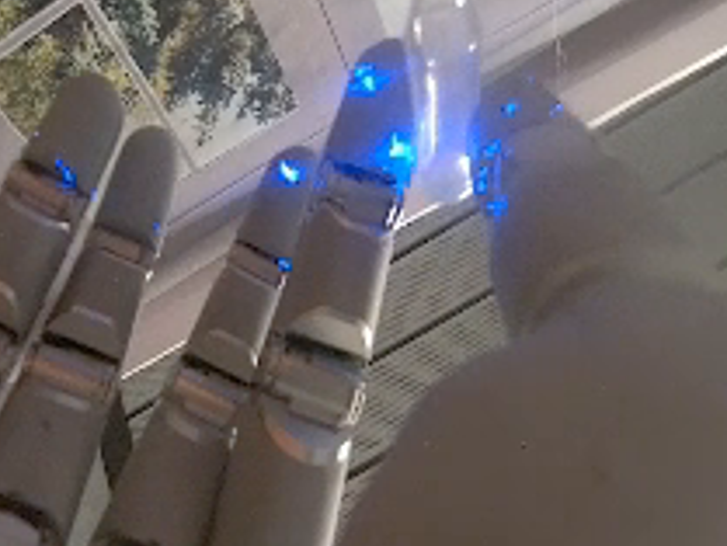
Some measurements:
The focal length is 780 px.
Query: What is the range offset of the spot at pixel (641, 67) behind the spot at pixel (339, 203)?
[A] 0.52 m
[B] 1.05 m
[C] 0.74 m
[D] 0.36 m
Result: [C] 0.74 m
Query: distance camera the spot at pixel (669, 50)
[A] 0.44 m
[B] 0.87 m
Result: [B] 0.87 m
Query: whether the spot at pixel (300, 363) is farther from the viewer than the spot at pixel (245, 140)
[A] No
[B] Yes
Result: [A] No
